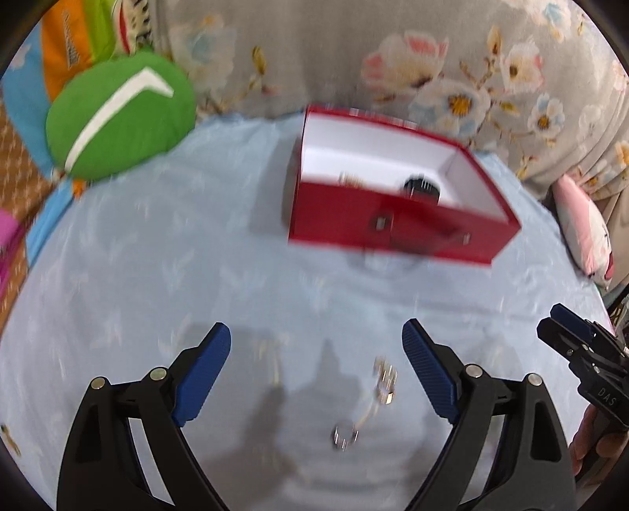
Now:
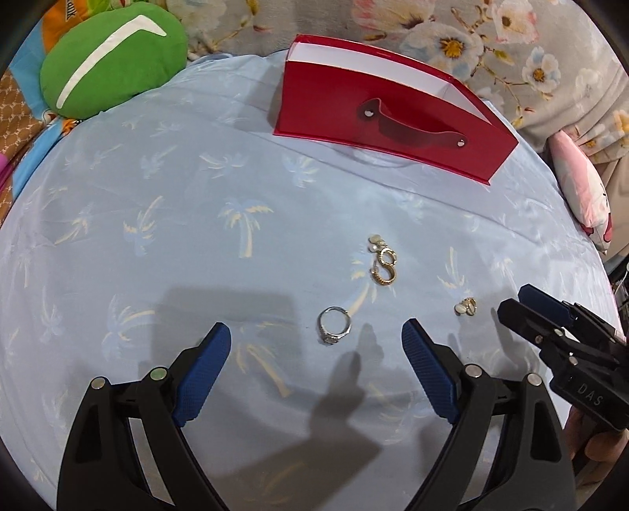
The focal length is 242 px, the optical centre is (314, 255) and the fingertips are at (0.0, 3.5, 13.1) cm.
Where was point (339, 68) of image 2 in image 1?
[351, 187]
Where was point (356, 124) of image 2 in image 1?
[368, 233]
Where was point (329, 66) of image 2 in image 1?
[341, 186]
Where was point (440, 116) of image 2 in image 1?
[448, 220]
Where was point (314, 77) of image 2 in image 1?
[327, 196]
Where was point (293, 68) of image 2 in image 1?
[306, 186]
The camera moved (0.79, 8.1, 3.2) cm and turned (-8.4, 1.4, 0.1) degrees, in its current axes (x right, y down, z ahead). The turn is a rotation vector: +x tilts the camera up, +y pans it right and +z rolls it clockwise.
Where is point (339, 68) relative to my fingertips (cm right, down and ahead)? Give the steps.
Same point in image 1: (351, 187)
Lens distortion: too large to triangulate
Depth by eye ≈ 18.4 cm
Right of the camera ≈ 2.4 cm
Down from the camera ≈ -18.2 cm
From the fingertips = (right, down, depth) − fingertips = (2.4, -18.2, 18.4) − (0.0, 3.5, 13.1) = (2.4, -21.7, 5.3) cm
Is that point where the fingertips would close? no
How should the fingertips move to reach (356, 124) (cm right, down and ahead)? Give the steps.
Same point in image 1: (368, 233)
Lens distortion: too large to triangulate
Depth by eye ≈ 24.3 cm
Right of the camera ≈ 4.8 cm
Down from the camera ≈ -14.8 cm
From the fingertips = (right, down, depth) − fingertips = (4.8, -14.8, 24.3) − (0.0, 3.5, 13.1) = (4.8, -18.3, 11.2) cm
Is that point where the fingertips would close? no
